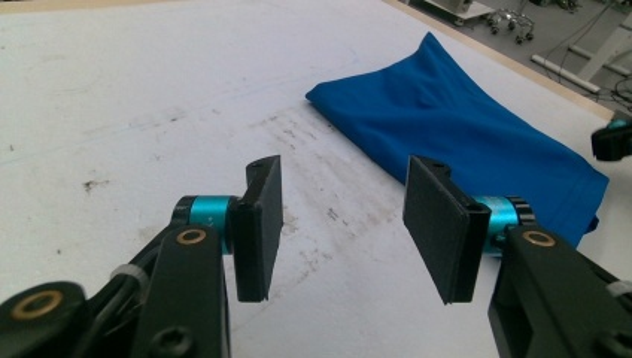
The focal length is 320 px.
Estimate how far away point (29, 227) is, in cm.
16.5
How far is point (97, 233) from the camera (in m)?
0.170
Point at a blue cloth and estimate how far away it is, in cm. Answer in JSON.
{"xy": [412, 108], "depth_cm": 31.4}
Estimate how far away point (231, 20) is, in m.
0.381
